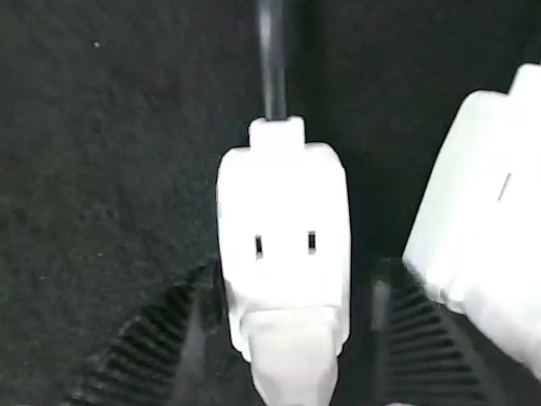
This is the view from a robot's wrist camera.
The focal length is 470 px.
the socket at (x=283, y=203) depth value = 112 mm
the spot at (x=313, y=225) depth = 113 mm
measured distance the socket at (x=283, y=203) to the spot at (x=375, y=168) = 36 mm
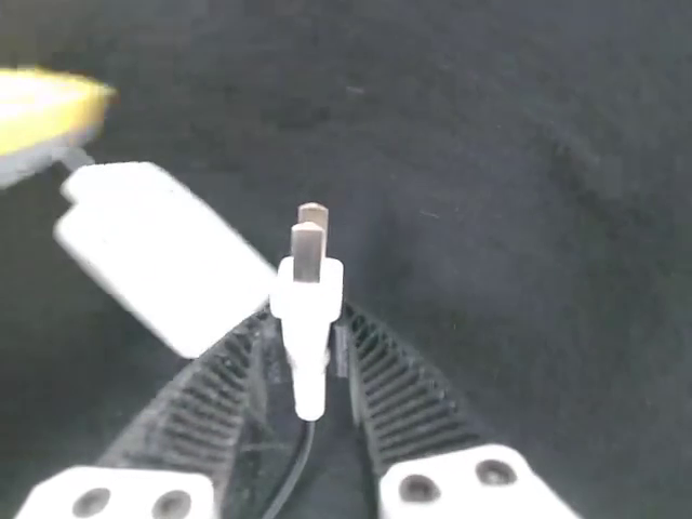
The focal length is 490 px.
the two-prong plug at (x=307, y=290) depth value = 109 mm
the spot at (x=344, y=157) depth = 147 mm
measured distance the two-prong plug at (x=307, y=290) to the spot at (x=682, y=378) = 135 mm
